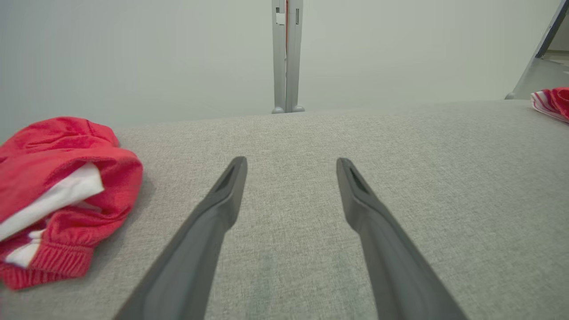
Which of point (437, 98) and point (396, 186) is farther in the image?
point (437, 98)

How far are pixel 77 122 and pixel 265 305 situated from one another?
0.287m

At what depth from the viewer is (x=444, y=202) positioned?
0.186 metres

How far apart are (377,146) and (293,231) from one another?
0.157m

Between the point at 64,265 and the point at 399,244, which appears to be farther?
the point at 64,265

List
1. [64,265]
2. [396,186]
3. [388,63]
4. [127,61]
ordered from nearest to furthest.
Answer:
[64,265], [396,186], [127,61], [388,63]

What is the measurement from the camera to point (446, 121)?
32.4cm

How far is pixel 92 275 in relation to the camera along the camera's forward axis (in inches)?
5.36

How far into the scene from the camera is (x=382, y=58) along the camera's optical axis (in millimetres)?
660

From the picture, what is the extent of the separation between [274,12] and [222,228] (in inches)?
23.07

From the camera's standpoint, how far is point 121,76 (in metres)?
0.527

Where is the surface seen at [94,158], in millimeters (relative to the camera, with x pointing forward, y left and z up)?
(144, 129, -4)

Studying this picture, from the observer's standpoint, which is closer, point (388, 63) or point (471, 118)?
point (471, 118)

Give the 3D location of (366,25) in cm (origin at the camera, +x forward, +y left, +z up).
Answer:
(59.4, -22.5, 35.2)

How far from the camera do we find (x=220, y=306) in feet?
0.409

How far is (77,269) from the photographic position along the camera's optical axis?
0.408 ft

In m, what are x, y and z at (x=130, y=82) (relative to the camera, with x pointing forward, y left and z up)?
(0.540, 0.389, 0.177)

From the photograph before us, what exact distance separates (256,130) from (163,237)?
17.5 cm

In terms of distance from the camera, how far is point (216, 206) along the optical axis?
76 millimetres

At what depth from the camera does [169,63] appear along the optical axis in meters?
0.538

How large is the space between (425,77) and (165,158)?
0.826 metres

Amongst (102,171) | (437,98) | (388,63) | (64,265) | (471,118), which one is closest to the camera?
(64,265)

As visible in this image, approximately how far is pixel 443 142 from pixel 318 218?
206 millimetres
